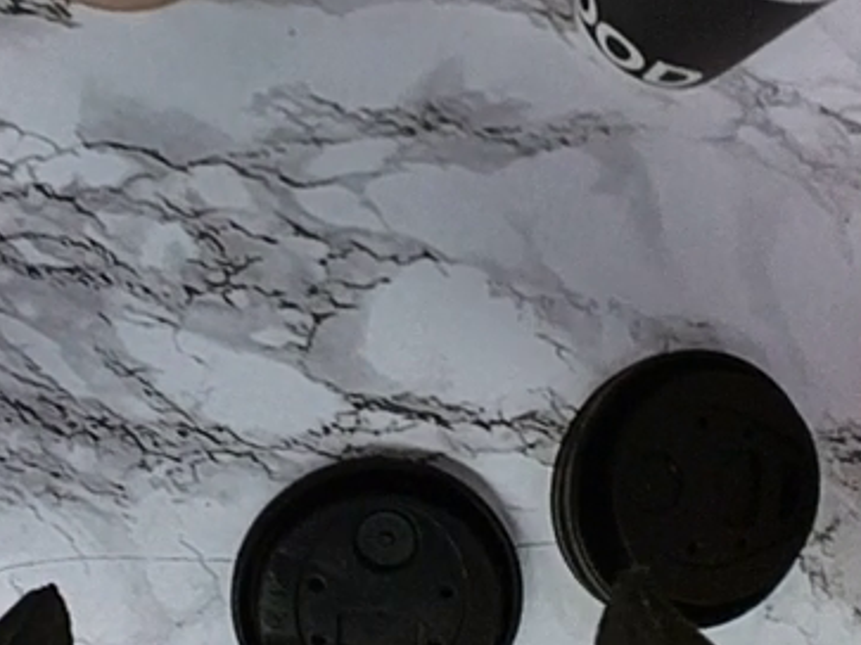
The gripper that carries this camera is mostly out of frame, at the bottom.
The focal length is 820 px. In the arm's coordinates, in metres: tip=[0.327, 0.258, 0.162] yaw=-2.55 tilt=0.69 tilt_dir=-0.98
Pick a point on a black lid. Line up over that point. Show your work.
Black lid: pixel (378, 586)
Where the gripper would land: (332, 512)
Offset right in the image ≈ 0.013 m
Offset up in the image ≈ -0.023 m
Image right, in the arm's axes = (cos(yaw), sin(yaw)) = (cos(-2.55), sin(-2.55)) = (-0.830, -0.558)
Image up, in the arm's axes = (-sin(yaw), cos(yaw)) = (0.558, -0.830)
Move = offset right × image right + offset up × image up = 0.013 × (-0.830, -0.558) + (-0.023) × (0.558, -0.830) = (-0.024, 0.012) m
Target = tip + move = (0.327, 0.258) + (-0.024, 0.012) = (0.303, 0.270) m
Distance to move = √((-0.024)² + 0.012²) = 0.027 m
Lined up before the move (within 0.02 m)? 0.027 ≥ 0.02, so no
